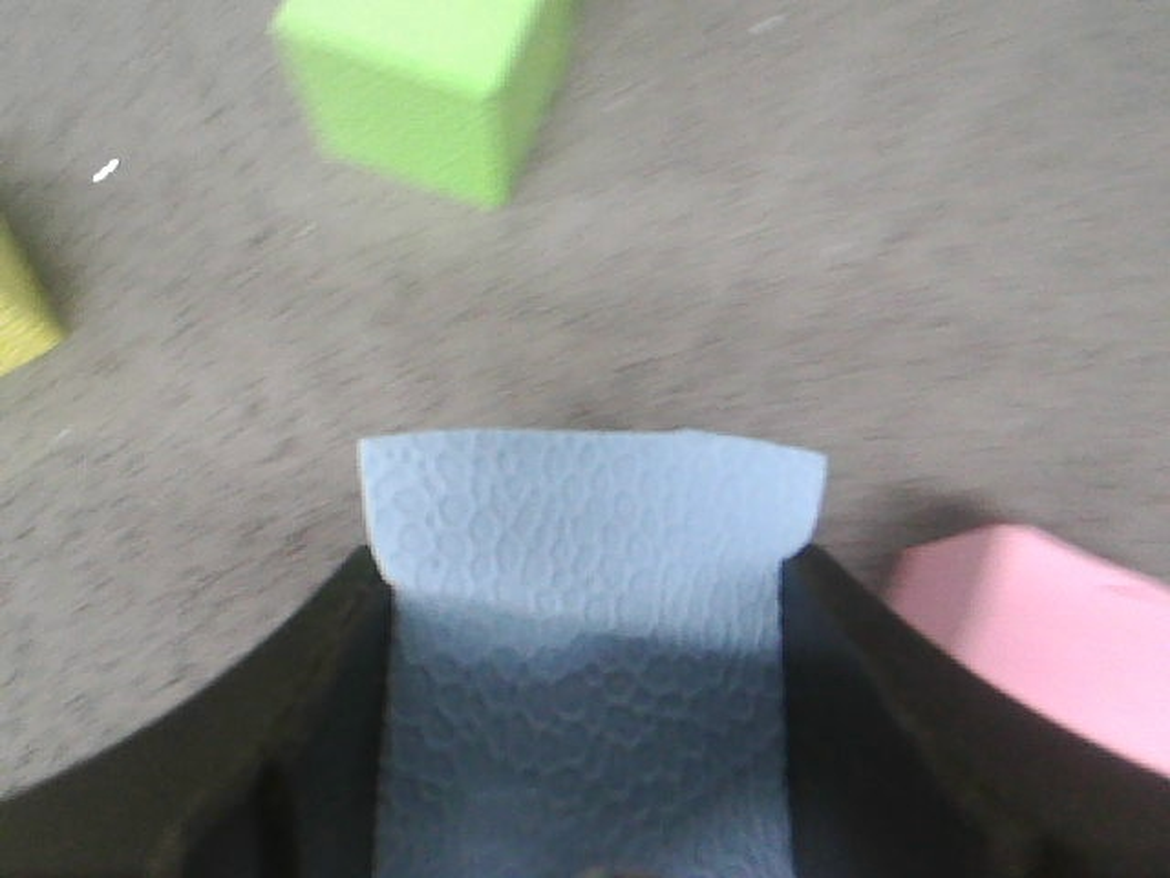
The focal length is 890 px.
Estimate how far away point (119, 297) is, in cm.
27.4
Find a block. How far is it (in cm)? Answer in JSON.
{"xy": [428, 92], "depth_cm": 23.6}
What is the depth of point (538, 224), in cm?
28.6
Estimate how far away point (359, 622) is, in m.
0.095
